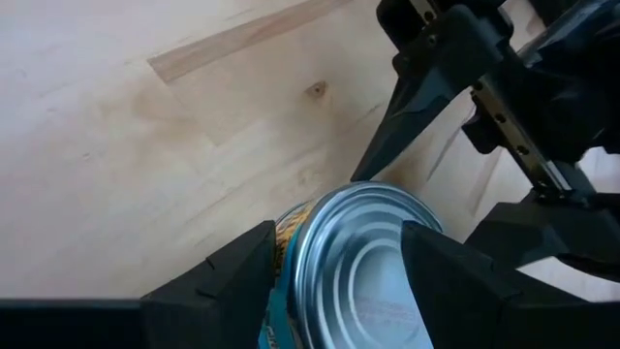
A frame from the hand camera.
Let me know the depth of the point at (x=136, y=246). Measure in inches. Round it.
~4 inches
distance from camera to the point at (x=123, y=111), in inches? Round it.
~4 inches
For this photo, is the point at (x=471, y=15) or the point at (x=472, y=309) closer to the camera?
the point at (x=472, y=309)
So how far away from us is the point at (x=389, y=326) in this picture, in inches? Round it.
~4 inches
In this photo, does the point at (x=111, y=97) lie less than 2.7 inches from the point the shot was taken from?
no
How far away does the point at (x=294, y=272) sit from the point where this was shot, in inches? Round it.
~4 inches
